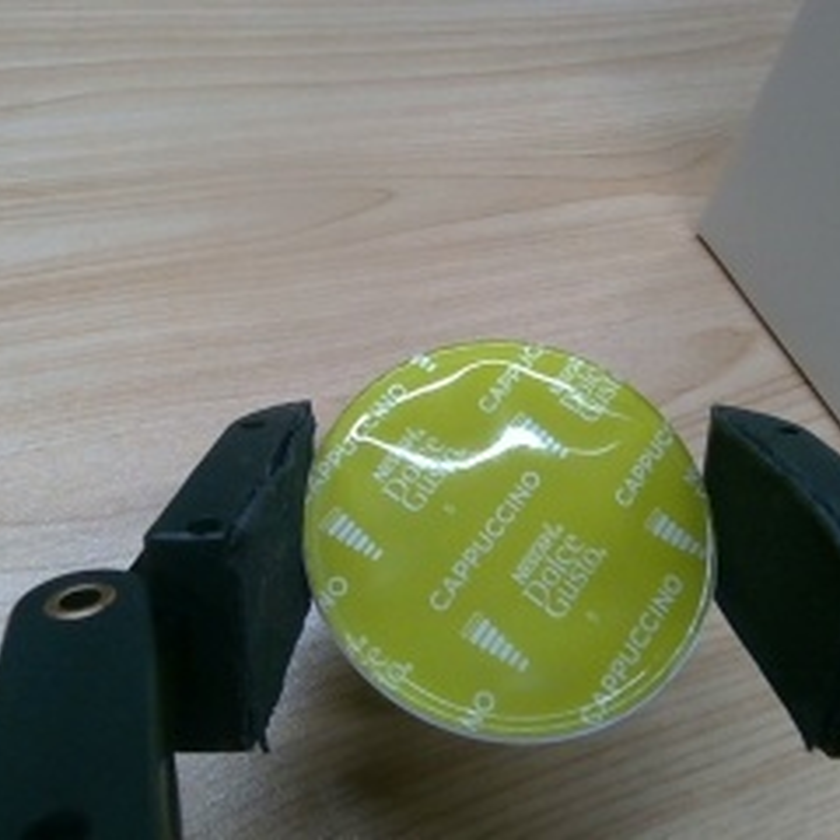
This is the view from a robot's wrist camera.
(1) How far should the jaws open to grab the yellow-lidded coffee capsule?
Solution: 4.4 centimeters
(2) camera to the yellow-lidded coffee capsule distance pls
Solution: 8.2 centimeters
